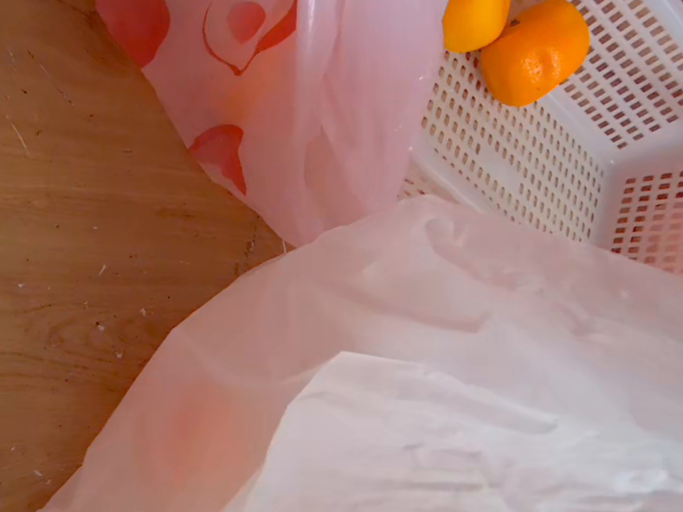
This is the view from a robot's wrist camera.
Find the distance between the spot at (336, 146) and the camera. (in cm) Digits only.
32.3
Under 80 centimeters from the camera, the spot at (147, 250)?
yes
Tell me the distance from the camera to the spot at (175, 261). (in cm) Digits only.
34.4
